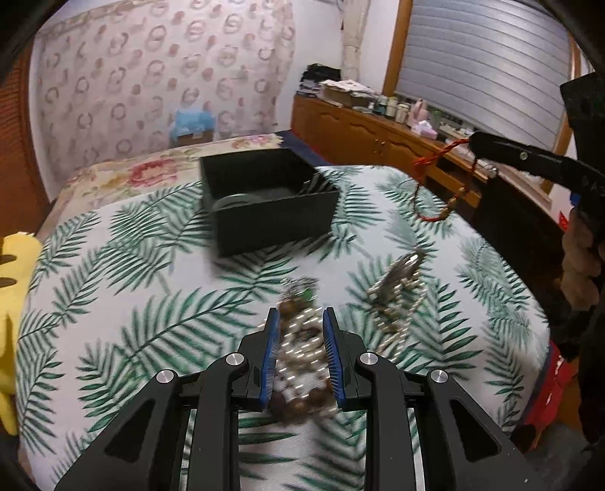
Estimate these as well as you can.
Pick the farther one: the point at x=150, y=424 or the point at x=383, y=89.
The more distant is the point at x=383, y=89.
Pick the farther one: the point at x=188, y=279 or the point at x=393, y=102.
The more distant is the point at x=393, y=102.
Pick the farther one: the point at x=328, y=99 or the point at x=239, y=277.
The more distant is the point at x=328, y=99.
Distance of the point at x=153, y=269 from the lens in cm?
It's 19.3 centimeters away.
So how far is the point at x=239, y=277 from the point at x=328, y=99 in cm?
Close to 194.5 centimeters.
